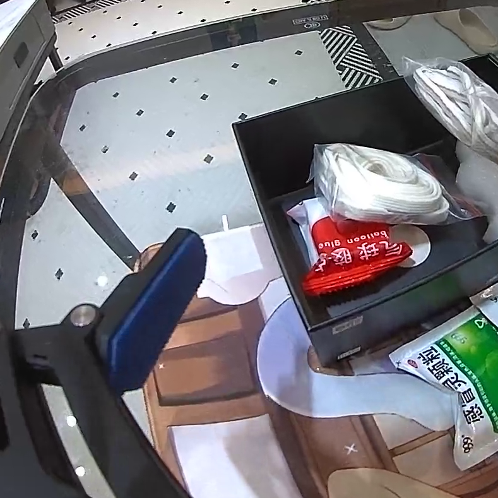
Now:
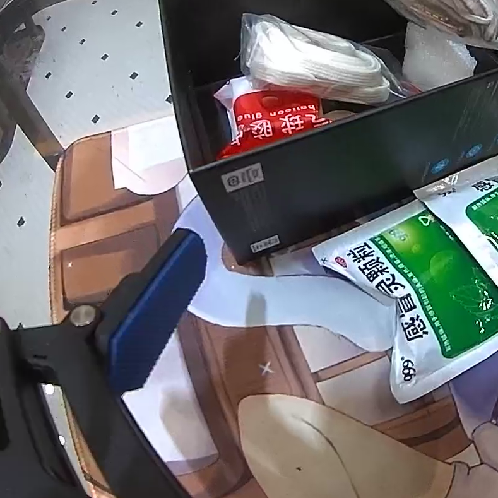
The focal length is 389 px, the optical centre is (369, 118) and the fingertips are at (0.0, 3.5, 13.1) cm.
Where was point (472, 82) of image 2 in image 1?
out of view
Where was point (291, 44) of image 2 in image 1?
[361, 176]
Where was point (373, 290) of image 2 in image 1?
[440, 386]
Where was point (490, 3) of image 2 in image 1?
out of view
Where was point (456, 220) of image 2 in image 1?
out of view
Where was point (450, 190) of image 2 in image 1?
out of view
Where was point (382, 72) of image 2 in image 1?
[442, 196]
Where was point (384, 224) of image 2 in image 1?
[446, 329]
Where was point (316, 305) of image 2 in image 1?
[391, 397]
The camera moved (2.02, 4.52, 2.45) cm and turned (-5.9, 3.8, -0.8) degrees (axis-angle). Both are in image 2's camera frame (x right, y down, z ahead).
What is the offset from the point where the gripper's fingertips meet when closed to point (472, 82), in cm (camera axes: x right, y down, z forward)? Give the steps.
Match in image 1: out of view, so can't triangulate
Depth by eye ≈ 13.9 cm
Right of the camera = (x − centre x) × depth ÷ focal length = (472 − 369) × 13.9 ÷ 389 = 3.7 cm
Down from the camera = (y − centre y) × depth ÷ focal length = (82 − 118) × 13.9 ÷ 389 = -1.3 cm
From the fingertips = (right, down, depth) − fingertips = (3.7, -1.3, 13.9) − (0.0, 3.5, 13.1) = (3.7, -4.8, 0.8) cm
Between the fingers? no
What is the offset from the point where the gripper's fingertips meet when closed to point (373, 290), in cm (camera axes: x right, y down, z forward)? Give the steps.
Match in image 1: (440, 386)
Lens distortion: too large to triangulate
Depth by eye ≈ 14.3 cm
Right of the camera ≈ 0.2 cm
Down from the camera ≈ 6.8 cm
From the fingertips = (right, down, depth) − fingertips = (0.2, 6.8, 14.3) − (0.0, 3.5, 13.1) = (0.2, 3.3, 1.2) cm
Between the fingers? no
